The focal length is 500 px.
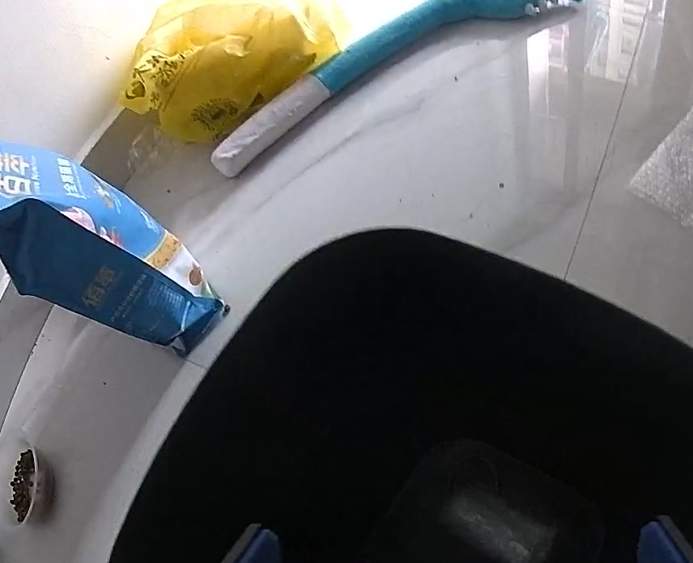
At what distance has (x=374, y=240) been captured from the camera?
0.639ft

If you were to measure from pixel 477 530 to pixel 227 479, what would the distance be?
0.228 metres

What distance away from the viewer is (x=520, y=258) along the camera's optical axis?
19.22 inches

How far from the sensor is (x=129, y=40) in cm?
70.4

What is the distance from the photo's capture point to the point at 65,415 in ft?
1.960

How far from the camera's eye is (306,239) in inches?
23.11

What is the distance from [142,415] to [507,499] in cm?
42.4

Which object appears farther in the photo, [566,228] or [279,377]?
[566,228]

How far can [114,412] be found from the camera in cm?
56.5

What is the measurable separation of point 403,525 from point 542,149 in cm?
44.7

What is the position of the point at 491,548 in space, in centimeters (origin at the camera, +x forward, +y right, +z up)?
(32.8, 10.6, -20.2)

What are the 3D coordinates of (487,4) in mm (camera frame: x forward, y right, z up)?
(706, 197, 467)

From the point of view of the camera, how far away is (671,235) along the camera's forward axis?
0.445 m

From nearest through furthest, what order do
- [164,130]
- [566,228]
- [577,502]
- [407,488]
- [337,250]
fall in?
1. [337,250]
2. [577,502]
3. [407,488]
4. [566,228]
5. [164,130]

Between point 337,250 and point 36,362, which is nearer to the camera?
point 337,250

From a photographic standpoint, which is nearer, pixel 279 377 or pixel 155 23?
pixel 279 377

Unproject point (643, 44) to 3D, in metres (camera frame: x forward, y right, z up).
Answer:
(0.614, 0.422, 0.398)

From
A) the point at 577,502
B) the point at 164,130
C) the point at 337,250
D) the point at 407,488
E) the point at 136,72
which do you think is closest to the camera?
the point at 337,250

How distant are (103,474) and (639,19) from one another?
102.9cm

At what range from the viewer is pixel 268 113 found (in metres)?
0.673

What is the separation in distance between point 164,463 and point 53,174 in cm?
39.7

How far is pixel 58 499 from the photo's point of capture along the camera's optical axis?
54.0 centimetres

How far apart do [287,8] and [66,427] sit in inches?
25.18
